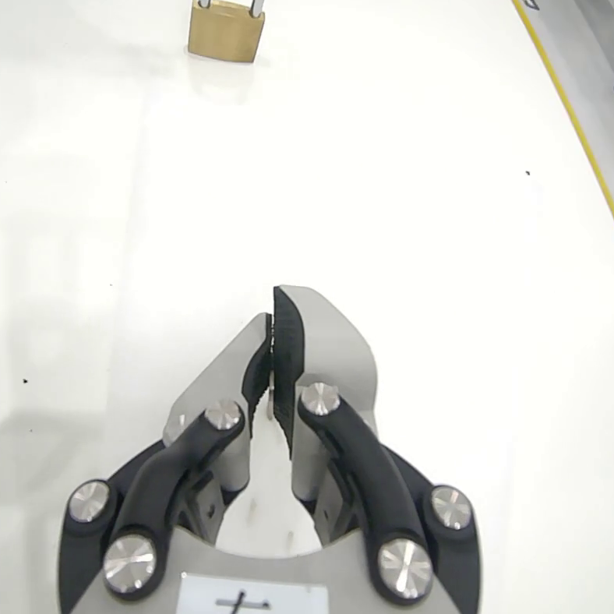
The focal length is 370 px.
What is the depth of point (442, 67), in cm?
30.6
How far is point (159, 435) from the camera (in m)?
0.178
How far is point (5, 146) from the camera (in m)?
0.197
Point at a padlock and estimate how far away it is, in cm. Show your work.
Location: (224, 30)
Edge pixels: (192, 0), (262, 10)
Size in pixels = sqrt((262 - 192)^2 + (10 - 0)^2) = 71 px
Physical size: about 4.3 cm
Depth = focal length * physical size / size in pixels = 370 * 4.3 / 71 = 22.4 cm
